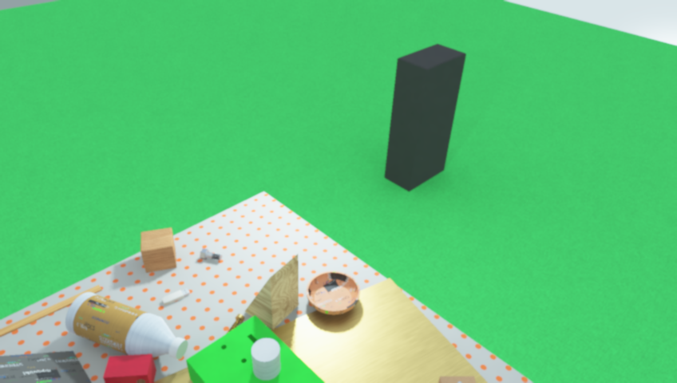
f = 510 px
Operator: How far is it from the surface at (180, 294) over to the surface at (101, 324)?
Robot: 15.3 cm.
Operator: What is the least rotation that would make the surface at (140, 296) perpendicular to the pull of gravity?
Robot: 0 deg.
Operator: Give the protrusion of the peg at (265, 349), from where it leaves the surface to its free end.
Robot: 4.3 cm.
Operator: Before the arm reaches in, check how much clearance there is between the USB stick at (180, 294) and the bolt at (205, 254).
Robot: 7.7 cm.
